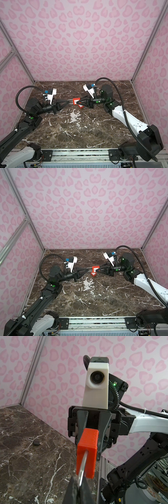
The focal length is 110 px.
Range to the red padlock seen at (x=86, y=451)? Measure in centimetres. Answer in a sentence.
Answer:
That's 11.4 centimetres.
distance from camera to the surface at (x=78, y=412)? Measure in centimetres. Tell me briefly.
Answer:
About 19.2 centimetres.
Please tell me the depth of the surface at (x=47, y=344) as seen from the camera. Measure in centimetres. Answer in a sentence.
Answer:
That's 71.7 centimetres.
Which lies at the greater depth: the shackle seen at (x=81, y=470) or the surface at (x=119, y=368)? Answer in a sentence.
Answer:
The surface at (x=119, y=368) is deeper.
How far is the red padlock seen at (x=86, y=451) to the shackle seen at (x=81, y=470)? Measure in centimetres. Tell me briefly.
Answer:
Close to 2.2 centimetres.
